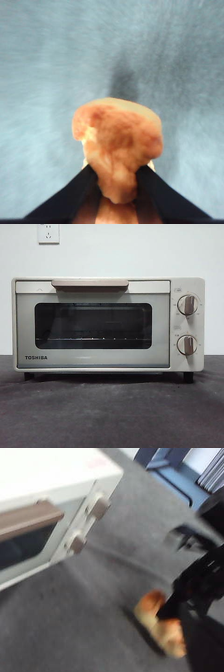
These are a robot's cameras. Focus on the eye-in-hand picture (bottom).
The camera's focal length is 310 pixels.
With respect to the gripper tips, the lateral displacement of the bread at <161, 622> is 11.1 cm to the right.
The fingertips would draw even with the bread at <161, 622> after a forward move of 29.2 cm.
